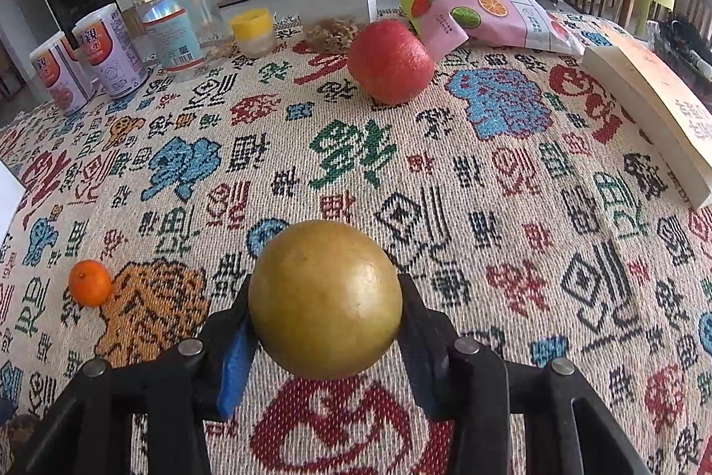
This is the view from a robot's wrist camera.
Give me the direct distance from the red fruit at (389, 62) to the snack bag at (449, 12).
About 11.2 cm.
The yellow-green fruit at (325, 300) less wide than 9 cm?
Yes
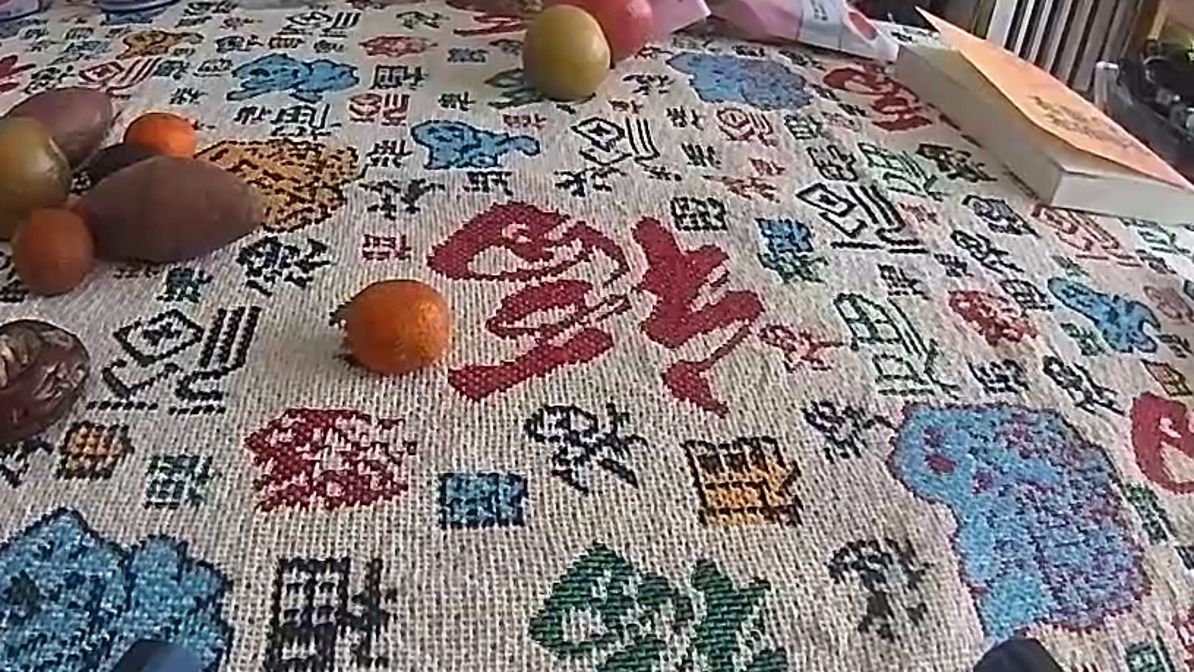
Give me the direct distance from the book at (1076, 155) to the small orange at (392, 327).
About 39.9 cm.
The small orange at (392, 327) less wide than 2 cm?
No
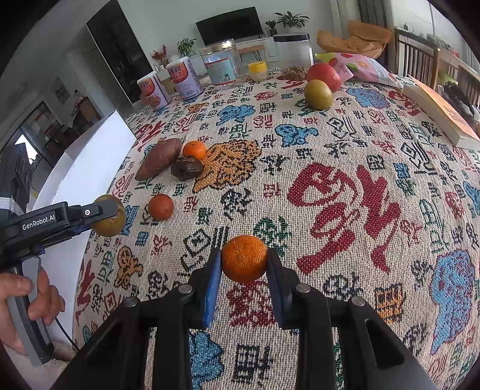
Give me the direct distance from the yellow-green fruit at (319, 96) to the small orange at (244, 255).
About 26.0 cm.
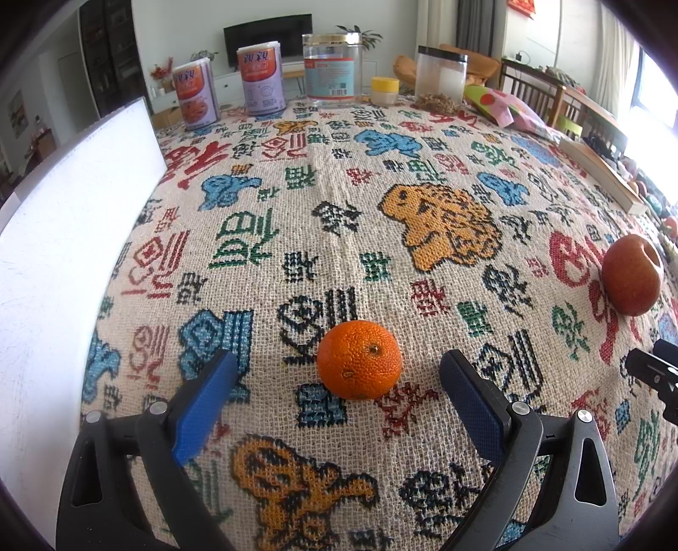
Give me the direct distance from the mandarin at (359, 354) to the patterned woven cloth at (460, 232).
About 12.1 cm.
